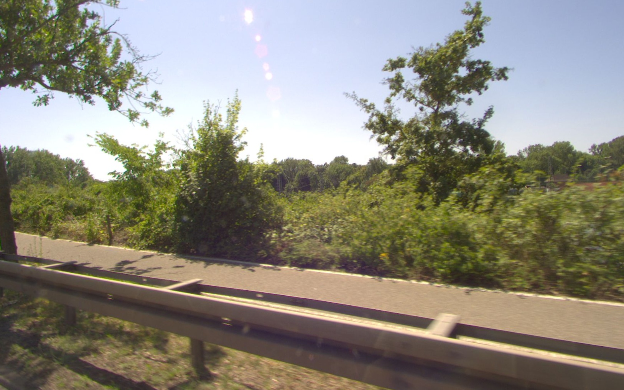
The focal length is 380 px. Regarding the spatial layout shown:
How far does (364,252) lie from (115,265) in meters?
4.96

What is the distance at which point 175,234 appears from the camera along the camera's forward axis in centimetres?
830

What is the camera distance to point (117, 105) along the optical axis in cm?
923

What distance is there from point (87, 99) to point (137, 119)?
5.62ft

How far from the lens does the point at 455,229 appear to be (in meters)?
5.59

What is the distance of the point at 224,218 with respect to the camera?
25.4 feet

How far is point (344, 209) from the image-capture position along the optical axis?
8.81 m

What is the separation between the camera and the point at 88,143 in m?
12.5

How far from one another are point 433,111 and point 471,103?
50.3 inches

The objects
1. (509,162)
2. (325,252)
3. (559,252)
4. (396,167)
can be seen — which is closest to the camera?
(559,252)

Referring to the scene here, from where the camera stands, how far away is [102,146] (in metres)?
12.9

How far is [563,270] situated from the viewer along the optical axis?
16.3ft

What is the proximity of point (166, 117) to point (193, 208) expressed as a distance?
194cm

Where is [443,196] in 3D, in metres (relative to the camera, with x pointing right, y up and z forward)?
(3.57, -0.04, 10.38)

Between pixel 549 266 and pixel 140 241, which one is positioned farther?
pixel 140 241

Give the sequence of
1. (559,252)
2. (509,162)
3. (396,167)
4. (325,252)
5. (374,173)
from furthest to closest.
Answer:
(374,173), (509,162), (396,167), (325,252), (559,252)

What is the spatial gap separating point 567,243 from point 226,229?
5957mm

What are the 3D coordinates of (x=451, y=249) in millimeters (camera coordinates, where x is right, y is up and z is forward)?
(1905, -715, 5200)

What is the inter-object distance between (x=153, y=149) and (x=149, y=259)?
6.31 m

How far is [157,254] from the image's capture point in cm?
835

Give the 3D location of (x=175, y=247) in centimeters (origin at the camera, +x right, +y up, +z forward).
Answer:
(-310, -114, 847)

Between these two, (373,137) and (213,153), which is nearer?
(213,153)

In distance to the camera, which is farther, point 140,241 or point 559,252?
point 140,241
